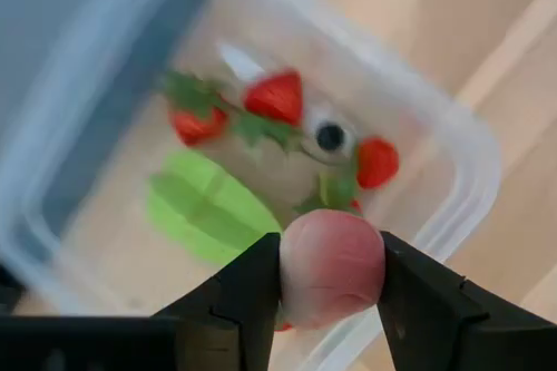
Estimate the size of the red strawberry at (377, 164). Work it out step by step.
True span ≈ 2.5 cm
Edge pixels: (377, 137), (377, 186)
Apparent span = 186 − 137 = 49 px
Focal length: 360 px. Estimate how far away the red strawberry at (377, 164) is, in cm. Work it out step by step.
Distance from the camera = focal length × true span ÷ apparent span = 360 × 2.5 ÷ 49 = 18.4 cm
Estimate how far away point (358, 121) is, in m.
0.204
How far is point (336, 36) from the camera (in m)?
0.202
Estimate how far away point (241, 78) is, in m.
0.214
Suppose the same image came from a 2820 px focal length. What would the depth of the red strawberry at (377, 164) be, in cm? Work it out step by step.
Distance from the camera = focal length × true span ÷ apparent span = 2820 × 2.5 ÷ 49 = 143.9 cm
